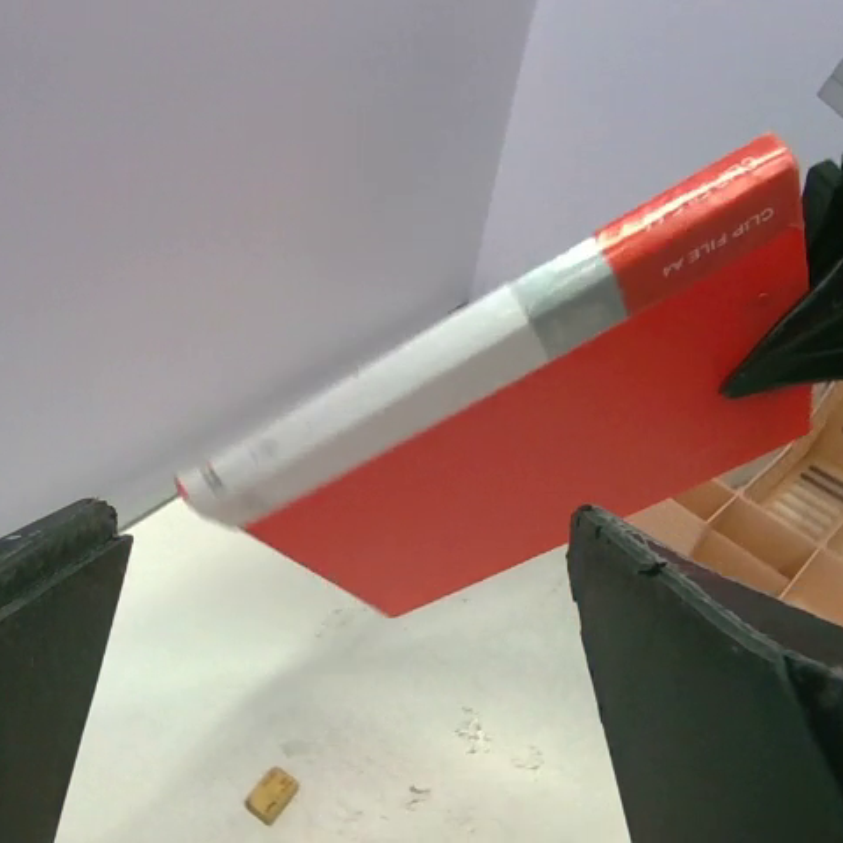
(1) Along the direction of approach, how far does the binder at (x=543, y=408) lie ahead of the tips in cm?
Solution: 18.5 centimetres
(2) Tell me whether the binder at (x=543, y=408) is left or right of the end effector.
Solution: right
